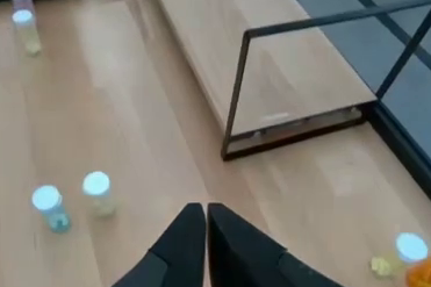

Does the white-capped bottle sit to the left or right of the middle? left
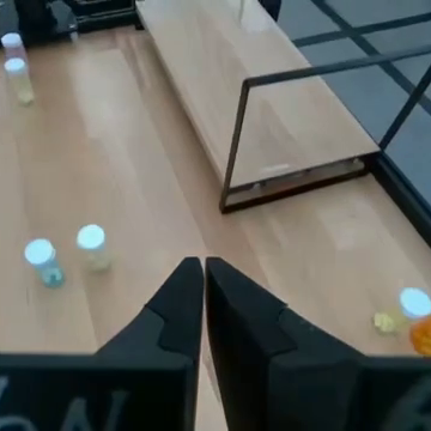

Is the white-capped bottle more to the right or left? left
